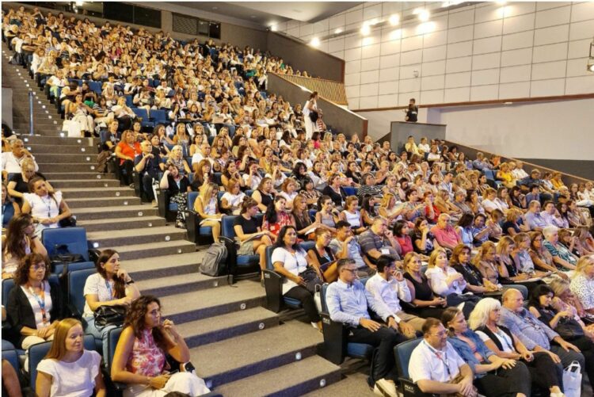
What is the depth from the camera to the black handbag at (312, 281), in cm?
389.5
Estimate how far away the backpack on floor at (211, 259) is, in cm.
433.6
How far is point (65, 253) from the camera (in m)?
3.646
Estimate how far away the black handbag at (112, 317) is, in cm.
290.4
